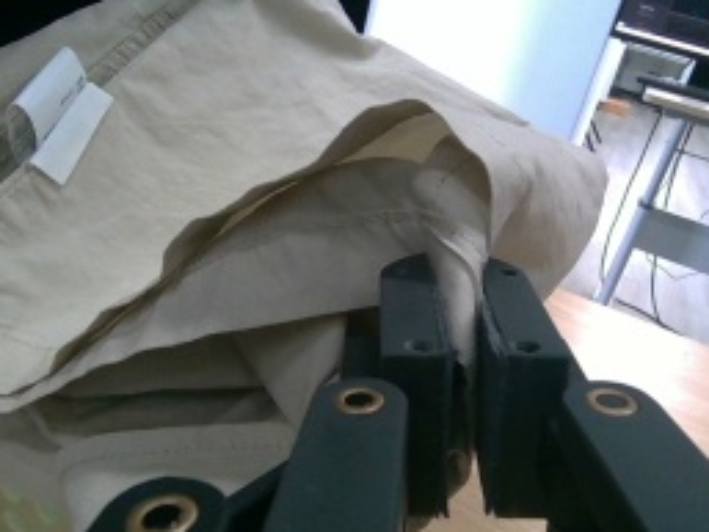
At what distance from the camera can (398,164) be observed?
0.365 feet

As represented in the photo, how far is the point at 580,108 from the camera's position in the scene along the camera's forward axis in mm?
1672

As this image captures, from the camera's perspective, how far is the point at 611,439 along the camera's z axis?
0.201 feet

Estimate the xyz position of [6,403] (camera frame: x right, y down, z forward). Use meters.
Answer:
(-0.079, 0.032, 0.141)

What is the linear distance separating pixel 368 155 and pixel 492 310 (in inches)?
1.67

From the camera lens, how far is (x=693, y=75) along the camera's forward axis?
1.693 meters

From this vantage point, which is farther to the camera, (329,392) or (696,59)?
(696,59)

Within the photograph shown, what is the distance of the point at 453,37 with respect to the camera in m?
1.730

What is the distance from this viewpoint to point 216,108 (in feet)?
0.694

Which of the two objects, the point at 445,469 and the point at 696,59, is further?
the point at 696,59

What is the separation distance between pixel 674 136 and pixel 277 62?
1.759 metres

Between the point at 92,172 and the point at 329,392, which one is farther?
the point at 92,172

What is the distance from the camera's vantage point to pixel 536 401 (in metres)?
0.075

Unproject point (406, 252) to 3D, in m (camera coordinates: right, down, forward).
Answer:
(0.010, -0.002, 0.109)

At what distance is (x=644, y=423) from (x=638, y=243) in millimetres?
1988

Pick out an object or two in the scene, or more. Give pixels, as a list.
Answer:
- white label (62, 114)

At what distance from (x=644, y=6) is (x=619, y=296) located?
3.289 feet

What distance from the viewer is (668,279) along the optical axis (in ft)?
7.819
